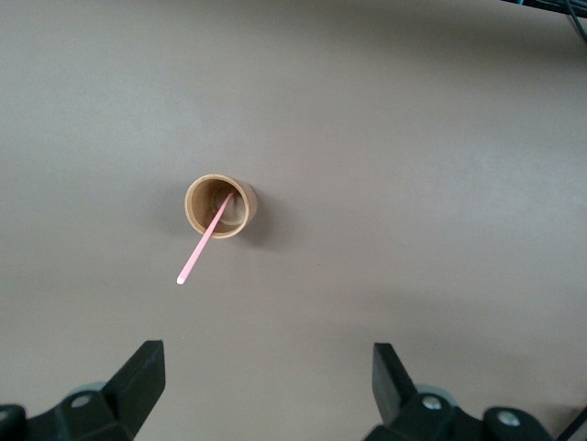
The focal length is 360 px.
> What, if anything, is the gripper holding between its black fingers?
The gripper is not holding anything between its fingers.
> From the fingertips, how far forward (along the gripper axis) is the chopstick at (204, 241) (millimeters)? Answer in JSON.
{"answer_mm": 269}
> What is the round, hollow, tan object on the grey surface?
A small cup
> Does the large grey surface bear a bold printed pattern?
No, the grey surface is largely plain, with only faint shading and marks.
